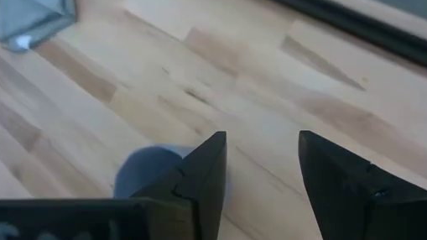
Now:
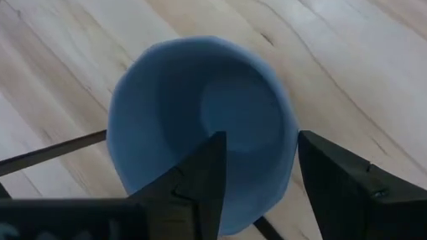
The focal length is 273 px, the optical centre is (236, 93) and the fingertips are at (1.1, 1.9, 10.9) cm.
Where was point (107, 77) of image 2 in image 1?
[107, 175]
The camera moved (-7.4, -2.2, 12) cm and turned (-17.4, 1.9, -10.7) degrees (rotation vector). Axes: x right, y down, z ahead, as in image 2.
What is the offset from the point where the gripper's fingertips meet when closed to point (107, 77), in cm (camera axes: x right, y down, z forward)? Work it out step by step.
Match in image 1: (107, 175)
Lens distortion: small, but the parallax is too slight for a reliable depth
Depth: about 22.4 cm
Right of the camera = (x - centre x) * depth / focal length = (107 - 236) * 22.4 / 273 = -10.6 cm
Down from the camera = (y - centre y) * depth / focal length = (77 - 93) * 22.4 / 273 = -1.3 cm
From the fingertips = (right, down, depth) - fingertips = (-10.6, -1.3, 22.4) - (1.1, 1.9, 10.9) = (-11.7, -3.2, 11.5) cm
Between the fingers? no
